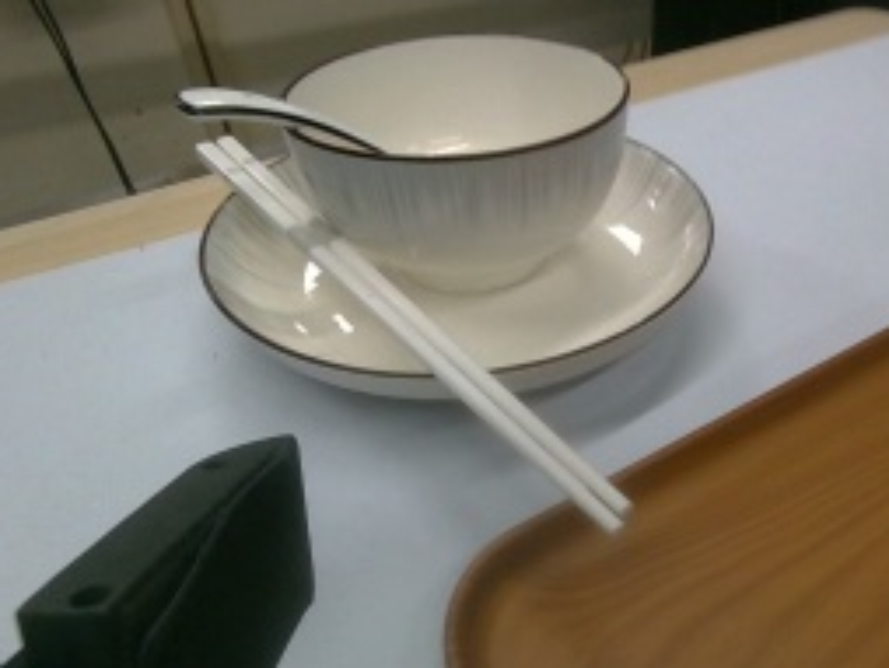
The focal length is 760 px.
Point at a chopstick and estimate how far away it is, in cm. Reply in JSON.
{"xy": [229, 159], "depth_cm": 29.4}
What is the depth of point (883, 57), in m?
0.480
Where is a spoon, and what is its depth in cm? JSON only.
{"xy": [208, 103], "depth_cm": 21.2}
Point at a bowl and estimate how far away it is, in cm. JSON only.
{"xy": [491, 113], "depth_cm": 30.1}
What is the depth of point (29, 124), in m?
1.173
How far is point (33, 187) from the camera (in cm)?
121.8
